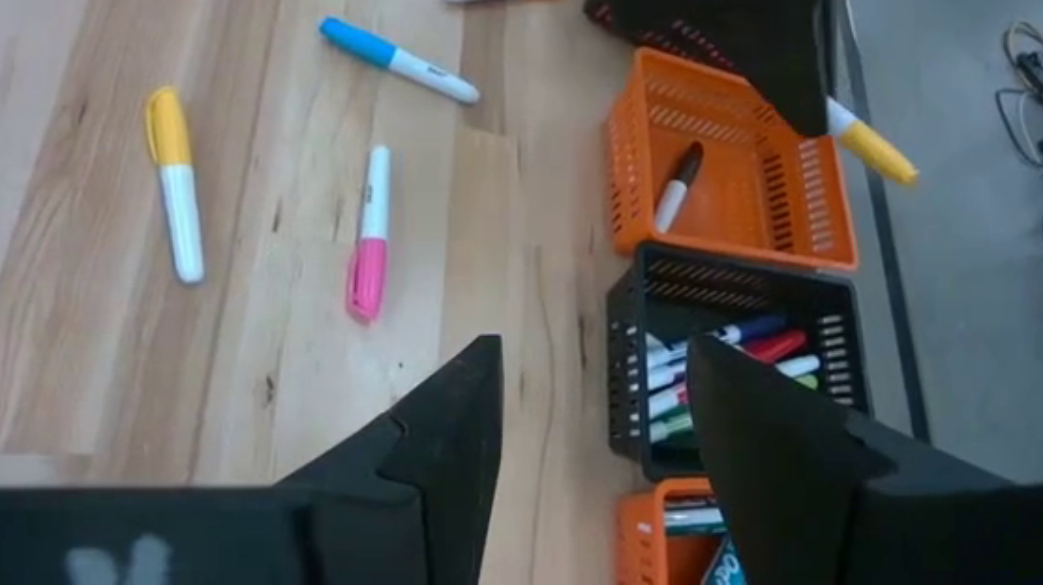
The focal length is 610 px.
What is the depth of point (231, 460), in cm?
24.4
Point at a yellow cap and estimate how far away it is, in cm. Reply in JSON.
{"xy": [166, 113], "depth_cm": 26.3}
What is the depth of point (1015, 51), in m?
2.59
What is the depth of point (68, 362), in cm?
23.1
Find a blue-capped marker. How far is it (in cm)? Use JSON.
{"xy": [349, 38], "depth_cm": 30.9}
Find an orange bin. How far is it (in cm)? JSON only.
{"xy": [766, 212], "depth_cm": 41.5}
